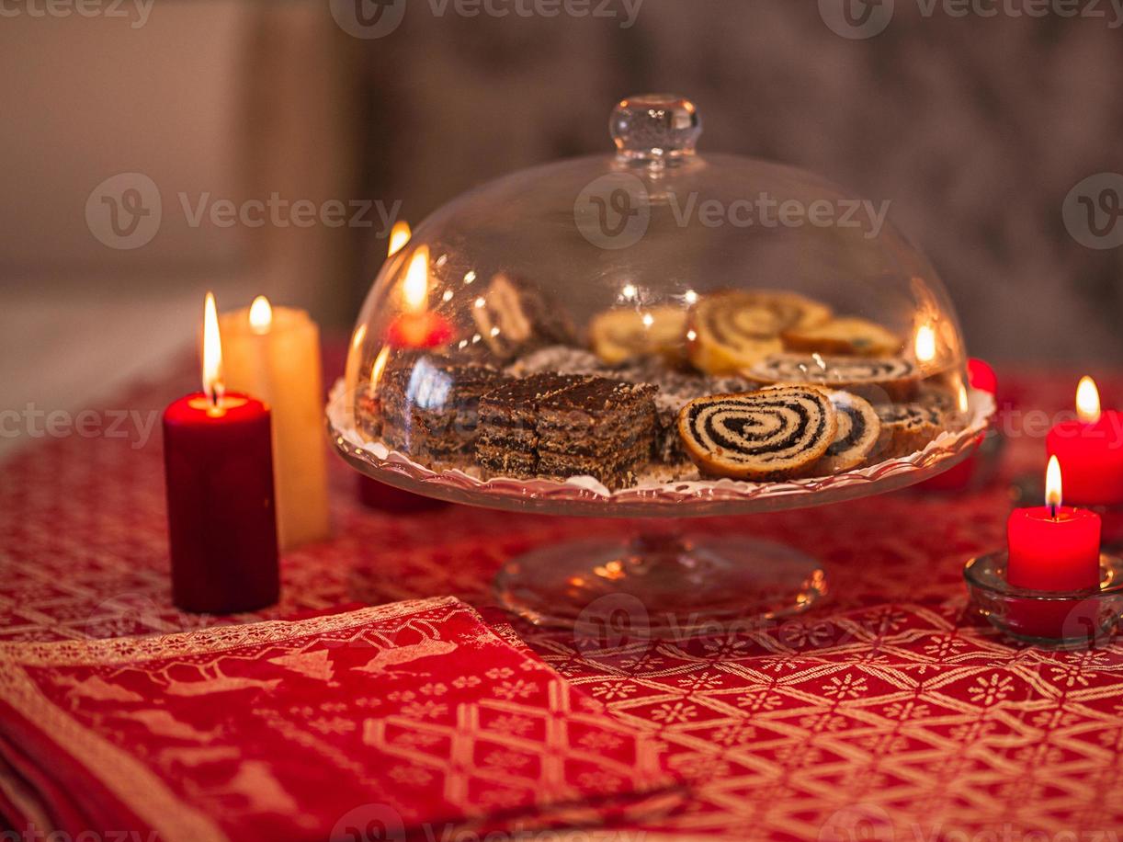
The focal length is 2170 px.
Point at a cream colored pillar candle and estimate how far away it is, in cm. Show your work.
Location: (293, 403)
Edges: (258, 297), (315, 540)
Span in pixels = sqrt((315 - 258)^2 + (540 - 297)^2) = 250 px
Actual span ≈ 12.2 cm
Depth = focal length * actual span / span in pixels = 2170 * 12.2 / 250 = 105.9 cm
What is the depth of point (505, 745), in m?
0.819
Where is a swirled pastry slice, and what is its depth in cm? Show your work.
Location: (838, 373)
Edges: (743, 369), (917, 379)
Span in pixels = sqrt((917 - 743)^2 + (379 - 369)^2) = 174 px
Actual span ≈ 7.8 cm
Depth = focal length * actual span / span in pixels = 2170 * 7.8 / 174 = 97.3 cm
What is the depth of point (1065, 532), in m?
0.904
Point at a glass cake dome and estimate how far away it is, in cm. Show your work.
Location: (658, 370)
Edges: (345, 376), (960, 365)
Span in pixels = sqrt((960 - 345)^2 + (376 - 365)^2) = 615 px
Actual span ≈ 27.7 cm
Depth = focal length * actual span / span in pixels = 2170 * 27.7 / 615 = 97.7 cm
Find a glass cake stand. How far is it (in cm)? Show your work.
Location: (663, 547)
Edges: (334, 445), (966, 455)
Span in pixels = sqrt((966 - 334)^2 + (455 - 445)^2) = 632 px
Actual span ≈ 28.6 cm
Depth = focal length * actual span / span in pixels = 2170 * 28.6 / 632 = 98.2 cm
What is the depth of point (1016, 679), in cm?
89.2
